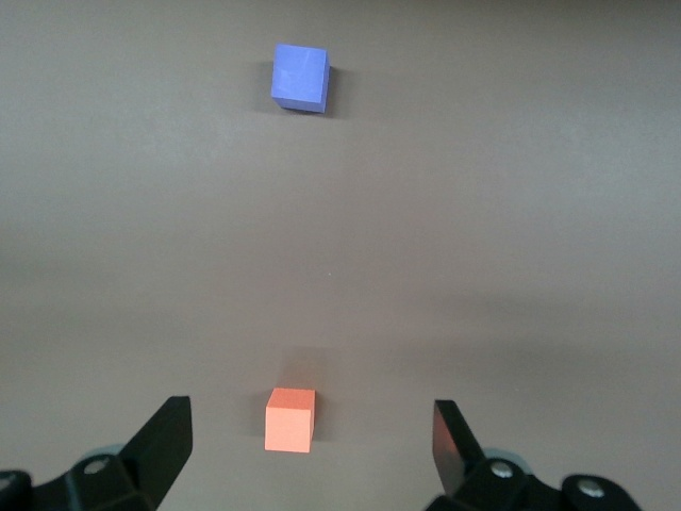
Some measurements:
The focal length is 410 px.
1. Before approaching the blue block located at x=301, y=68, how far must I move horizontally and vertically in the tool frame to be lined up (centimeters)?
The in-plane displacement from the gripper axis to the blue block located at x=301, y=68 amounts to 3.4 cm to the left and 24.0 cm up.
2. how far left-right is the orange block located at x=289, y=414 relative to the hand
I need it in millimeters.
For the orange block located at x=289, y=414: 57 mm to the left.
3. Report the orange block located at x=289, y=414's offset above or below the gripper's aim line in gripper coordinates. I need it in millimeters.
The up/down offset of the orange block located at x=289, y=414 from the tool axis, in the tool frame, is 194 mm down.
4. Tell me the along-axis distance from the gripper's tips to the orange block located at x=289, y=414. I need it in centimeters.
The orange block located at x=289, y=414 is 36.5 cm ahead.
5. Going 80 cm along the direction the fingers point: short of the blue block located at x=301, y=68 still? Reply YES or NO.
NO
